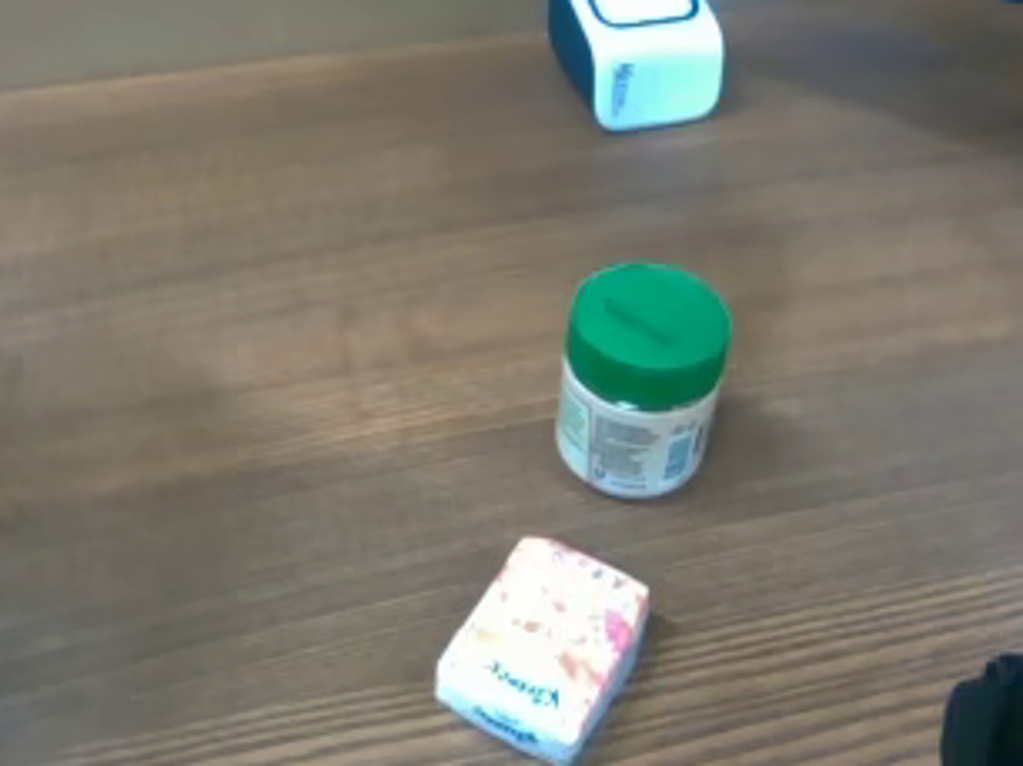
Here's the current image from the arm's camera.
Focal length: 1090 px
(1) camera to the green-lidded jar distance pls
Tell me briefly.
Solution: Maybe 0.439 metres.
(2) Jaw opening for the green-lidded jar? Tell me briefly.
Solution: Close to 0.063 metres.
(3) The green-lidded jar, length end to end? Tell me briefly.
Solution: My estimate is 0.101 metres.
